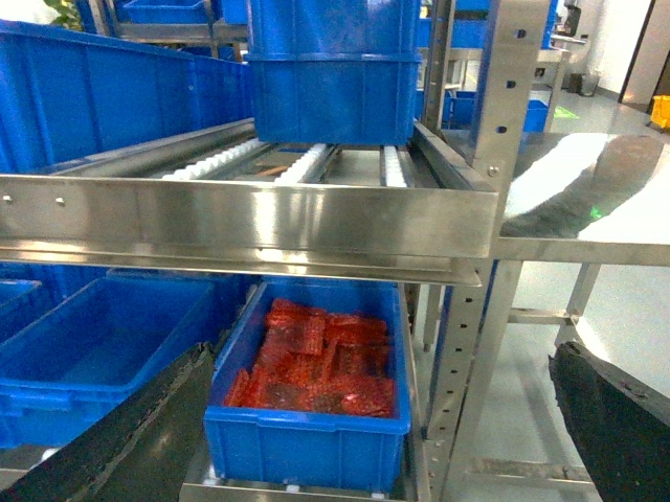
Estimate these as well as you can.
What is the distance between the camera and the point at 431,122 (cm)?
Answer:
109.7
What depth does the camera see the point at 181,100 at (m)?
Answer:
0.844
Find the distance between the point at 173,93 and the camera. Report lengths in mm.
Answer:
804
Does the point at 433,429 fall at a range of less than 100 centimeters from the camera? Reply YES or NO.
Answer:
YES.
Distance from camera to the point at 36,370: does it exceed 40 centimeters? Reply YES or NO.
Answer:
YES.
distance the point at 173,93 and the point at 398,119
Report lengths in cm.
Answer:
44.3
